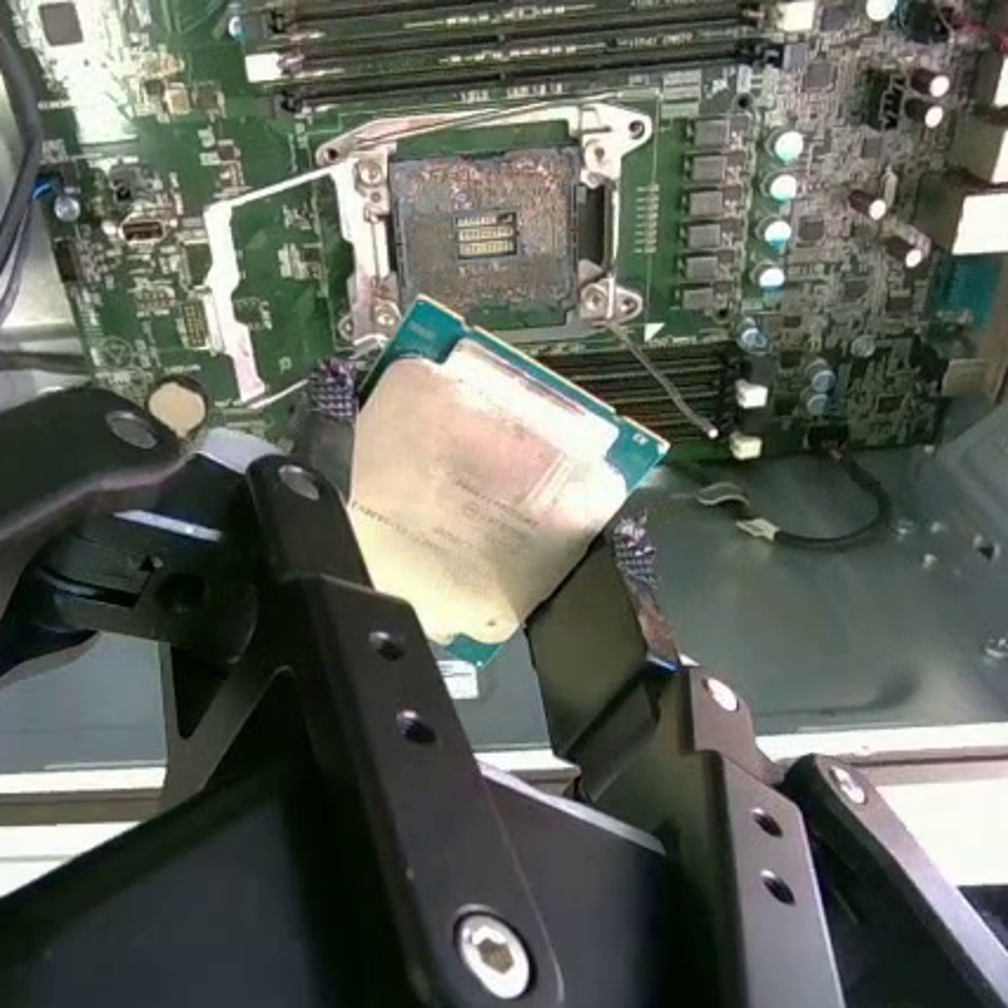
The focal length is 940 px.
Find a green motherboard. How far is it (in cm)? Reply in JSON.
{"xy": [697, 187], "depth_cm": 29.3}
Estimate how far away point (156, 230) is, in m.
0.301
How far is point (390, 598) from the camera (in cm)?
9.5
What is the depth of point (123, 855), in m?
0.064
